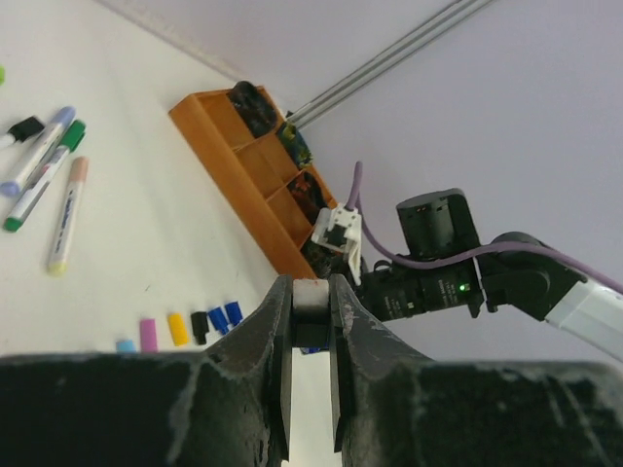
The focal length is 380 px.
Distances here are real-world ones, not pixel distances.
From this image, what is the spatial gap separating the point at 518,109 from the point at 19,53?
77.7cm

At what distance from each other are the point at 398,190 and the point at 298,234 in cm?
31.6

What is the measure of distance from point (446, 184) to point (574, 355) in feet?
1.31

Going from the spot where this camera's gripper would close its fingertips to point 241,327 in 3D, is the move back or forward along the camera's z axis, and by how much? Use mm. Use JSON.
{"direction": "back", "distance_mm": 56}

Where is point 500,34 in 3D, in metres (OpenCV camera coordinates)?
(0.366, -0.396, 0.750)

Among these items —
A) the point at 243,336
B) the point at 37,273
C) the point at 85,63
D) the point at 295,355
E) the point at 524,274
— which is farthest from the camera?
the point at 295,355

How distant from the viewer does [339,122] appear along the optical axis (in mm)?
904

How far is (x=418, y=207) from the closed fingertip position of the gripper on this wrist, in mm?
241

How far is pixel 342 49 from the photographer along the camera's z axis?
0.78 m

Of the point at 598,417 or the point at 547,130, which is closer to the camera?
the point at 598,417

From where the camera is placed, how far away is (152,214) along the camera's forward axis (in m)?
0.41

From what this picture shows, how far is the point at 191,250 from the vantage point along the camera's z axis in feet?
1.43

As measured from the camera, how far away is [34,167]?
31.2 cm

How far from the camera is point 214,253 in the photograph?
0.47 meters

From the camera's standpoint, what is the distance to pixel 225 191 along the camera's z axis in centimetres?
53.6

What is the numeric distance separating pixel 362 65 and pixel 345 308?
86.3cm

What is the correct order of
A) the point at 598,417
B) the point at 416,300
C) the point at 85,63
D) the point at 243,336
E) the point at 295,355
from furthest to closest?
the point at 295,355 > the point at 85,63 > the point at 416,300 > the point at 243,336 > the point at 598,417

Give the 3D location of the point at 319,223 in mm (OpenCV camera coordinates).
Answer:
(2, -9, 376)

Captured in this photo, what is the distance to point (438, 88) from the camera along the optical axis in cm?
80.3

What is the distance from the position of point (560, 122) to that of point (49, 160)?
797 millimetres

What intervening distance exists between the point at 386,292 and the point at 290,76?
1.903 ft

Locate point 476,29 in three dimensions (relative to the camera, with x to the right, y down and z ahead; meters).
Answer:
(0.326, -0.417, 0.770)

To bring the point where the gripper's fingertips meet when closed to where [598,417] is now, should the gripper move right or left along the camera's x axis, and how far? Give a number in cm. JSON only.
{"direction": "right", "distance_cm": 2.5}

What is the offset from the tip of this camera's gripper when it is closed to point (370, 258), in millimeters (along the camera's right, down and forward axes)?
(122, 38, 712)

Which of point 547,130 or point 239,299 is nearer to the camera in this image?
point 239,299

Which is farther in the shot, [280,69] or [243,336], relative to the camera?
[280,69]

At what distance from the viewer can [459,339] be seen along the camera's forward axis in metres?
0.78
